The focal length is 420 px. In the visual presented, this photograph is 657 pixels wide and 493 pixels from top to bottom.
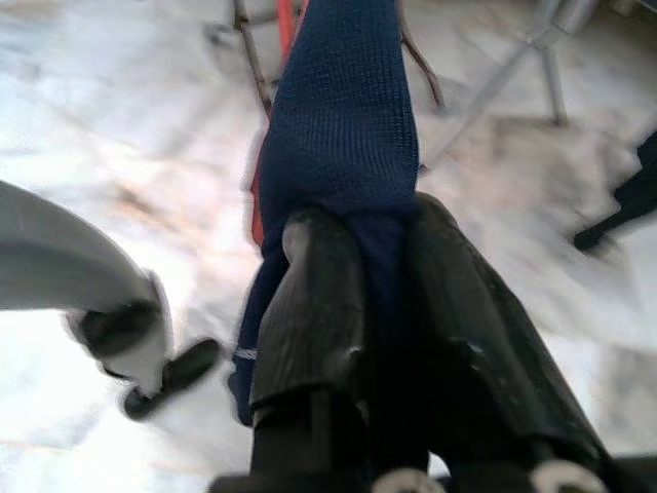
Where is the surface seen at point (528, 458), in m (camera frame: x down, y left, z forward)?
(0.033, -0.030, 0.062)

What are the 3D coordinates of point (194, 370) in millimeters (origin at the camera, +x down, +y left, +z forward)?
(231, 241, 737)

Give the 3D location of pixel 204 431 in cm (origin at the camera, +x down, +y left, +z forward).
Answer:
(32.9, 21.5, 71.0)

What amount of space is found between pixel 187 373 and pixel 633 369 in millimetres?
845

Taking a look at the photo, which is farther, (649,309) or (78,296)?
(649,309)

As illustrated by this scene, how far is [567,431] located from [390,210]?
4.6 cm

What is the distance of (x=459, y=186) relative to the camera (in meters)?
0.987

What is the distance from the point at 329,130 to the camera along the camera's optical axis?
89mm

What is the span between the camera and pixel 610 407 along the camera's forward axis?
77.1cm

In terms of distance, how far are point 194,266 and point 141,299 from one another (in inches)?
18.15

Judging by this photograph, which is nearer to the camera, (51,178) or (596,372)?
(596,372)

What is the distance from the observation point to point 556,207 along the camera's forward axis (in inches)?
37.66

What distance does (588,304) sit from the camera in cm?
84.7

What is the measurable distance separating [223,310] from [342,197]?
0.792m

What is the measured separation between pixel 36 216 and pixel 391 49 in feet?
1.017

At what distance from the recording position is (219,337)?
0.801 m

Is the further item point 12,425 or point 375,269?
point 12,425

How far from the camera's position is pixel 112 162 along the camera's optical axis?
3.366 ft

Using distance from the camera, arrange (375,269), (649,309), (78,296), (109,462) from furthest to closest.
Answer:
(649,309)
(109,462)
(78,296)
(375,269)

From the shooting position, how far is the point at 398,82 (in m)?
0.089

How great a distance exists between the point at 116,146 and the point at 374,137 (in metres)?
1.139

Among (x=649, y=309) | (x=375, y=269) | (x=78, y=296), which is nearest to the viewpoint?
(x=375, y=269)

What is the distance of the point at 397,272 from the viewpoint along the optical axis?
0.223 ft
